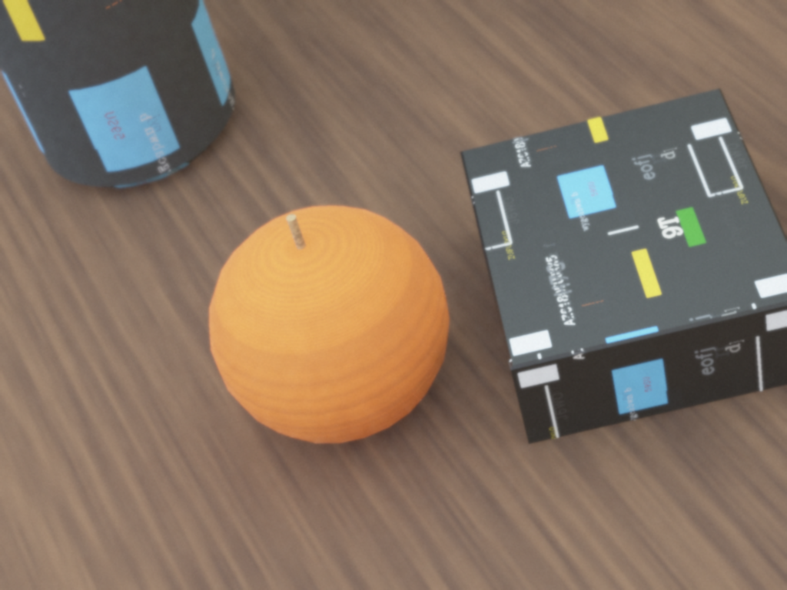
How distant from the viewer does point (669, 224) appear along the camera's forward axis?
405mm

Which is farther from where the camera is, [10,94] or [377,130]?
[10,94]

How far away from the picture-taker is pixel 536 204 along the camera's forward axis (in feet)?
1.382

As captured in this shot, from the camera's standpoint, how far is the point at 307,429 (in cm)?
39.4

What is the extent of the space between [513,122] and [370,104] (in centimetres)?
5.3

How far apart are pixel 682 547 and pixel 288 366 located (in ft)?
0.348

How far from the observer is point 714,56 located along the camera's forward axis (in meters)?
0.498

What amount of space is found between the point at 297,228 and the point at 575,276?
0.243 ft

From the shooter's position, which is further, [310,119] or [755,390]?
[310,119]

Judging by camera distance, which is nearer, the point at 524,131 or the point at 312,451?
the point at 312,451

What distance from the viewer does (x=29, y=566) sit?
413 mm

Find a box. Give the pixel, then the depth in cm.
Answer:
(632, 265), 39.8 cm

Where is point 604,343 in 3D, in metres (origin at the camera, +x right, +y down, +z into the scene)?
(0.052, 0.012, 0.382)

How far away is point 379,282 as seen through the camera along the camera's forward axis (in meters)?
0.384

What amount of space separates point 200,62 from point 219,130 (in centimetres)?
2.7

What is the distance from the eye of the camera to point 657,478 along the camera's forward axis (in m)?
0.389

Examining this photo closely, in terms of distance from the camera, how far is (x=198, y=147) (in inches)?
20.07

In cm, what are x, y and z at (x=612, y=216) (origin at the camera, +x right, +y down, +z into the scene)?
(5.9, -2.1, 41.2)
